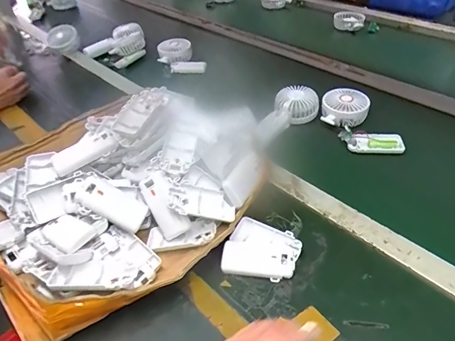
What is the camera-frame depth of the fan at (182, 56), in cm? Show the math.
Edge pixels: (158, 61), (204, 61)
Real span across the line of sight ~ 12.0 cm
Span in pixels = 204 - 158 = 46 px
Focal length ~ 370 px
Depth = focal length * real span / span in pixels = 370 * 12.0 / 46 = 96.5 cm
